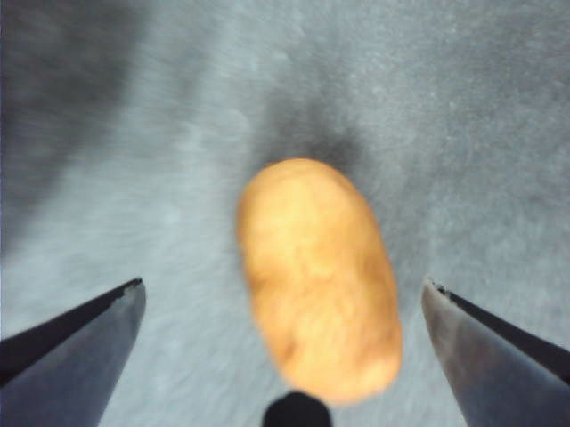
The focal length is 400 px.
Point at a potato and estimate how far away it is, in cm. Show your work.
Pixel: (317, 276)
Endpoints: (293, 158), (347, 404)
Size in the image = √((347 − 293)² + (404 − 158)²) = 252 px
Actual size ≈ 9.3 cm
Distance from the camera = focal length × actual size / size in the image = 400 × 9.3 / 252 = 14.8 cm
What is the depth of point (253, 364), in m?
0.191
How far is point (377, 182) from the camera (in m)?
0.191
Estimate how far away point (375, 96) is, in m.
0.191
